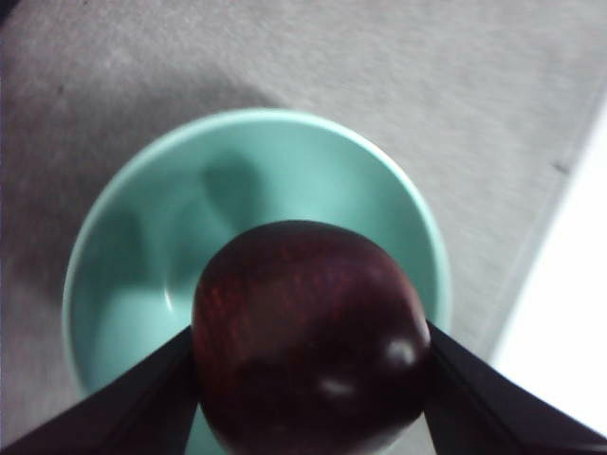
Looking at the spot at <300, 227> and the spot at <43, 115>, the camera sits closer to the spot at <300, 227>.
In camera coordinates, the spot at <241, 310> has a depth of 99 millimeters.
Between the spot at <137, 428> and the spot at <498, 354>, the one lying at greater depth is the spot at <498, 354>.
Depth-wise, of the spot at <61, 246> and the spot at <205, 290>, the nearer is the spot at <205, 290>.
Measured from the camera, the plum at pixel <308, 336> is 94 millimeters away.
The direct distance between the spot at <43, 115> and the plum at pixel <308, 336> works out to 141 millimeters.
